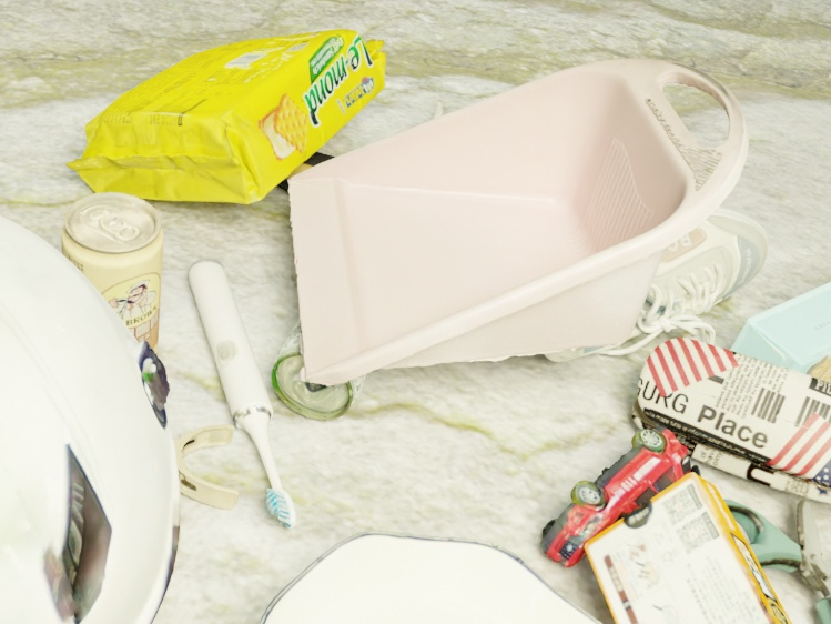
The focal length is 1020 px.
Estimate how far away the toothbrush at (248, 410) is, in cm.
64.6
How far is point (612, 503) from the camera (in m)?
0.587
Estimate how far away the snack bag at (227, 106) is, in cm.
80.6
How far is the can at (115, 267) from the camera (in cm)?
62.1
